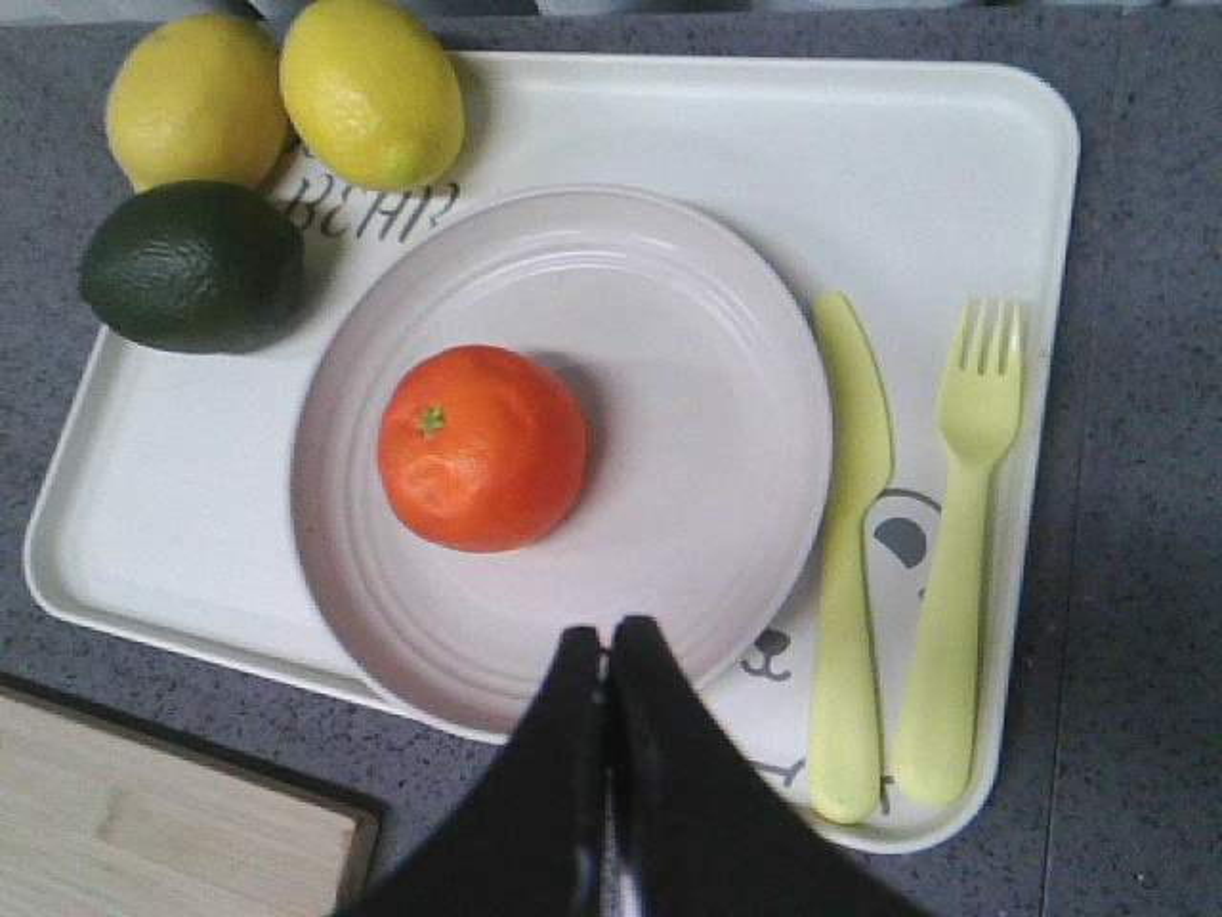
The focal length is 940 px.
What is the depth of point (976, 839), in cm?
27.8
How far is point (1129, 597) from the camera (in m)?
0.287
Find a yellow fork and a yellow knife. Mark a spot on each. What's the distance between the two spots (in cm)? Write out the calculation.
Yellow fork: at (982, 377), depth: about 30.8 cm
Yellow knife: at (846, 734), depth: about 28.9 cm
Difference across the image: about 12.1 cm
Depth difference = 30.8 - 28.9 = 1.9 cm
Straight-line distance = sqrt(difference across the image^2 + depth difference^2) = sqrt(12.1^2 + 1.9^2) = 12.2 cm
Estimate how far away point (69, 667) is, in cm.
37.6
